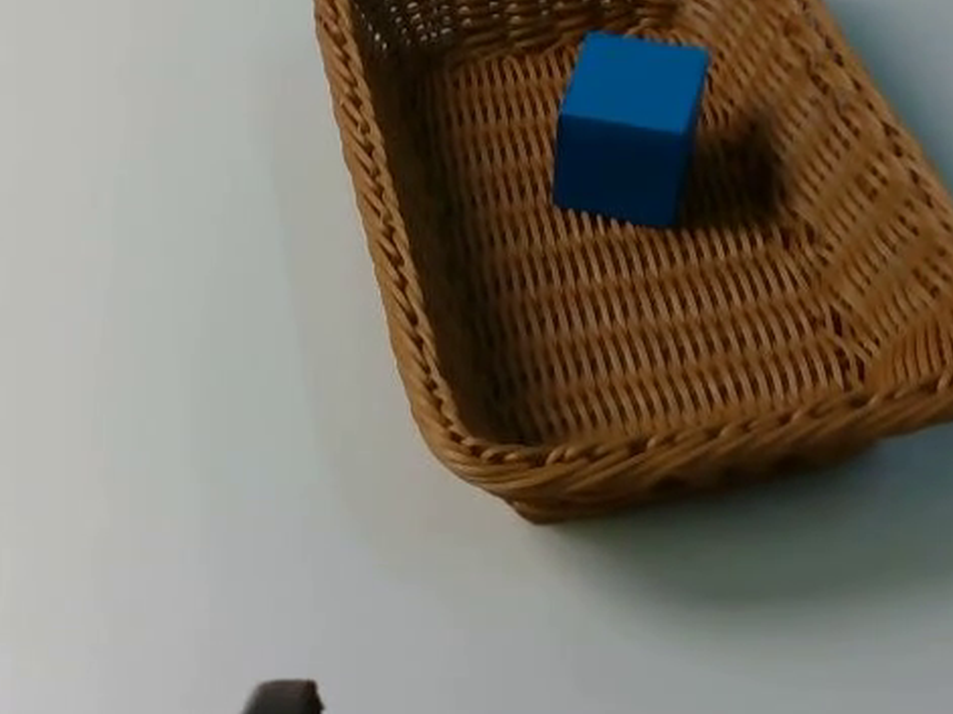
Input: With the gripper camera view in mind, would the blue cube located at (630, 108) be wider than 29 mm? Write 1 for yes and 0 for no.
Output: 1
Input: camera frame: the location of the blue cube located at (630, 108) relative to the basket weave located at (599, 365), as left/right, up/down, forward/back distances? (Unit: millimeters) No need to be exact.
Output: 12 to the right, 97 up, 3 forward
